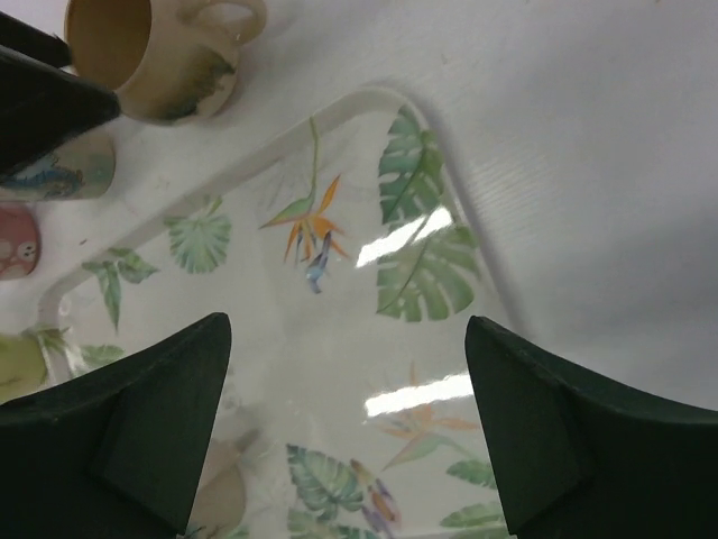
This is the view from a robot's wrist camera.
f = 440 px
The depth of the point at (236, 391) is 36.0 cm.
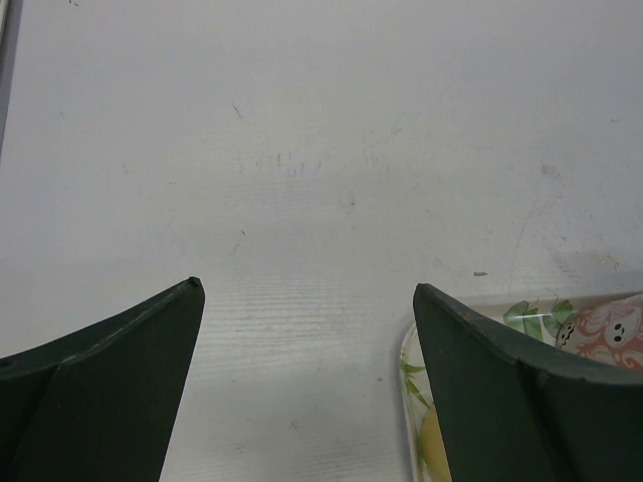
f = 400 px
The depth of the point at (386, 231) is 33.6 cm.
